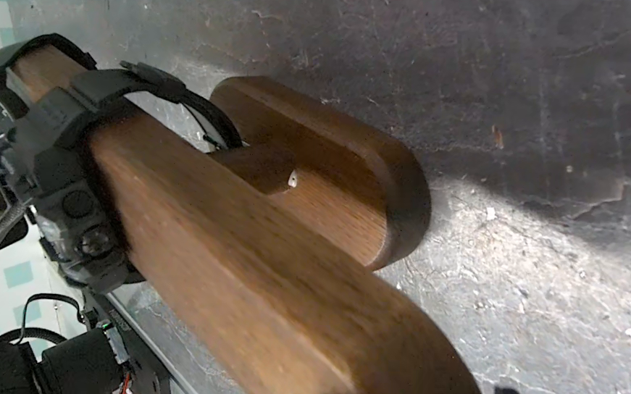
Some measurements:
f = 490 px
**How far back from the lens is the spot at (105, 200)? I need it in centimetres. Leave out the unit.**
17.0

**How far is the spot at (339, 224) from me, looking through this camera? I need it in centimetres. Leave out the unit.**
19.3

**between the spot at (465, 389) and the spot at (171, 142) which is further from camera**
spot at (171, 142)

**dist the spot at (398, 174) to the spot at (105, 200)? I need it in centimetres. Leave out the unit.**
9.6

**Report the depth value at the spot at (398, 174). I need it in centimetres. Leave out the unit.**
17.3

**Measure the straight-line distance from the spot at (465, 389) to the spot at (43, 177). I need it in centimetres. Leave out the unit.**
14.1

